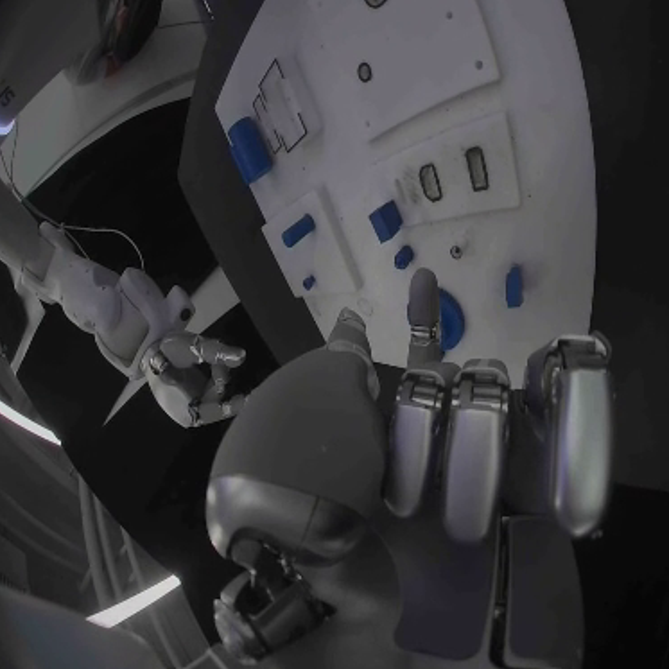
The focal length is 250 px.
What's the distance from my viewpoint to pixel (429,76)? Around 0.109 m.
Pixel (210,282) — depth? Depth: 1.397 m.
Please identify which of pixel (501,241) and pixel (266,332) is nearest the camera. Pixel (501,241) sits closer.
distance from camera to pixel (311,210)? The camera is 0.249 m from pixel (311,210).
Find the distance between pixel (501,241) and pixel (311,210). Looks like 0.187 m.
I want to know how far pixel (399,282) is from the camera. Maybe 0.239 m.
